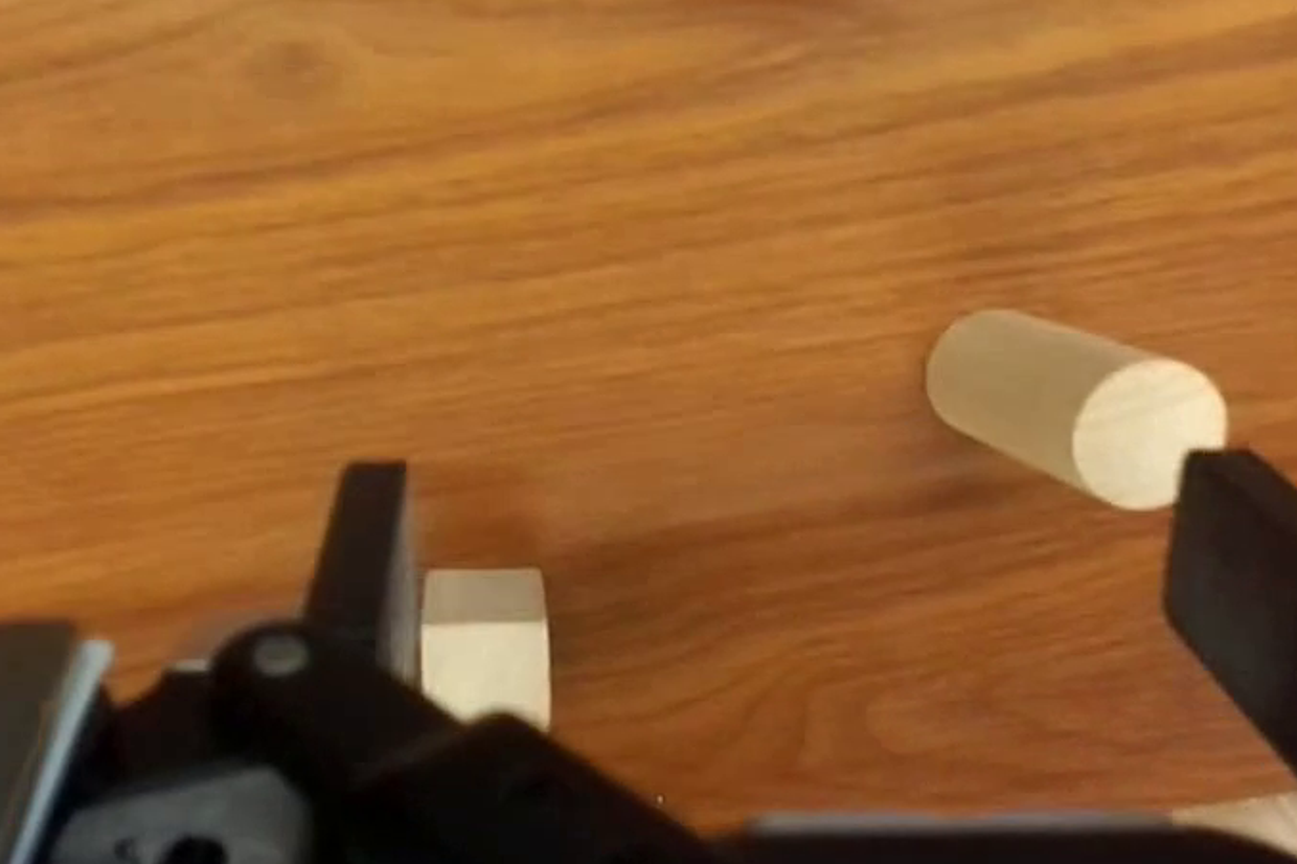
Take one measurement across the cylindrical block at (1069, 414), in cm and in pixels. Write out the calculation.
Actual size ~ 3.1 cm
Edges: (1042, 472), (1106, 337)
Size in pixels = sqrt((1106 - 1042)**2 + (472 - 337)**2) = 149 px
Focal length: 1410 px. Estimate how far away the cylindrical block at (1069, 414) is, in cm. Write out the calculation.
Depth = focal length * actual size / size in pixels = 1410 * 3.1 / 149 = 29.3 cm
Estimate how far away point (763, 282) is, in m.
0.335
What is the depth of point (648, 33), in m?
0.319
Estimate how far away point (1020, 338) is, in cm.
31.4
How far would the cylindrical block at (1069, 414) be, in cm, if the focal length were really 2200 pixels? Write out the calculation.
Depth = focal length * actual size / size in pixels = 2200 * 3.1 / 149 = 45.8 cm
